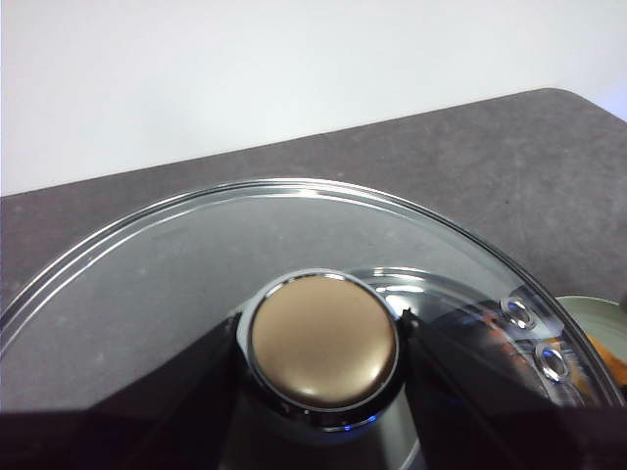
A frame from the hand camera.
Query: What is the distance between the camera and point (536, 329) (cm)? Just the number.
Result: 16.6
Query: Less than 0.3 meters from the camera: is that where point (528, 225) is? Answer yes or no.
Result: No
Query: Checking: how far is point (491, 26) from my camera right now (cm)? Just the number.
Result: 82.2
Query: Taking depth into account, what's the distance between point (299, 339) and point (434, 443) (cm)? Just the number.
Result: 3.7
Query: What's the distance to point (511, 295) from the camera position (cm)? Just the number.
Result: 17.5
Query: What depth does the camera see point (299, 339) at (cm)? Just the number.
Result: 10.7
